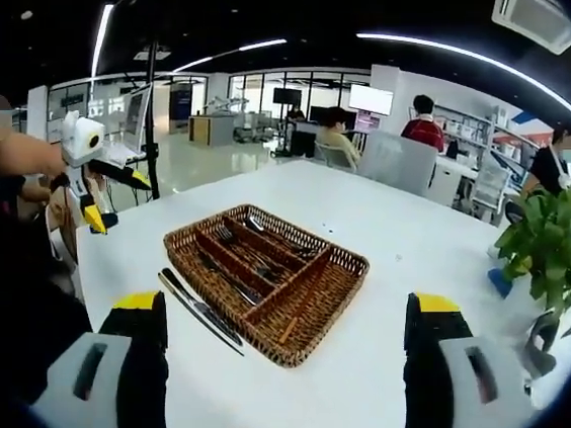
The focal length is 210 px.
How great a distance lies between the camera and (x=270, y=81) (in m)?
5.627

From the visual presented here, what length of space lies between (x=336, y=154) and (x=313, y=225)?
5.528 ft

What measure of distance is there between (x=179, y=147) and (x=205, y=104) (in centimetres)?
201.4

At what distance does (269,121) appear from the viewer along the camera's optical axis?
5572 mm

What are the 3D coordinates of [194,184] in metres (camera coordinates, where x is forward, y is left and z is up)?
(2.891, 1.316, 0.416)

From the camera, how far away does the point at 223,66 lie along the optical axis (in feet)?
17.743

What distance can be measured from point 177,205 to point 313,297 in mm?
498

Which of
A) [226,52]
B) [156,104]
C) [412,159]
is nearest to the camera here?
[412,159]

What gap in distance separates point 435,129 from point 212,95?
637.7cm

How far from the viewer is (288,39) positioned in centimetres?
376.1

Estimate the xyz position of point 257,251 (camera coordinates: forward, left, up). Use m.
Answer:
(0.463, 0.061, -0.083)

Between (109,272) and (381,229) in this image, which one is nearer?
(109,272)

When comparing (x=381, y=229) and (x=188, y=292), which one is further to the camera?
(x=381, y=229)

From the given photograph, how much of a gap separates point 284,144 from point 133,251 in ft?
15.704

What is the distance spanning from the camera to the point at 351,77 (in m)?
4.985

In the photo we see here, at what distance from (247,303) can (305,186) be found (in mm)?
603

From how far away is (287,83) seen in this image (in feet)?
18.373

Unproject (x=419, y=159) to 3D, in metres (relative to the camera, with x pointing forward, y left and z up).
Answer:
(0.965, -0.726, 0.285)

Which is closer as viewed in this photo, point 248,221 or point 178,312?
point 178,312

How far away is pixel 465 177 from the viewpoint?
2.056 meters

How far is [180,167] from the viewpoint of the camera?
3473 millimetres

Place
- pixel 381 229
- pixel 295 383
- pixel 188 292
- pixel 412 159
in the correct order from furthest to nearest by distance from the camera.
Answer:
pixel 412 159 → pixel 381 229 → pixel 188 292 → pixel 295 383

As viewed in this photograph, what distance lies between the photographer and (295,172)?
1.022 metres
